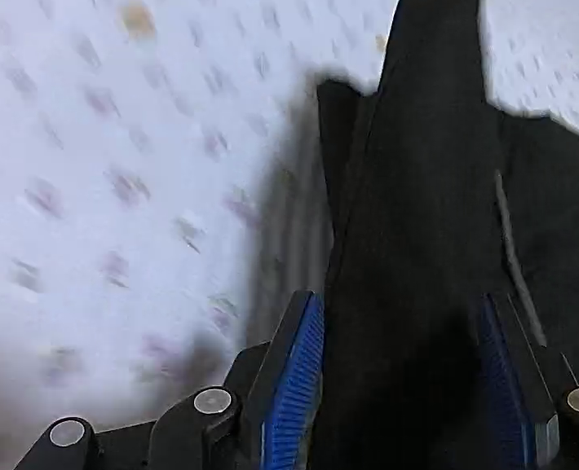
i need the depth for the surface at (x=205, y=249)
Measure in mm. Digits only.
199

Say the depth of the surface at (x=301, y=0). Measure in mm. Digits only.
315

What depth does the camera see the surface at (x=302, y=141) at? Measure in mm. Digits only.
252

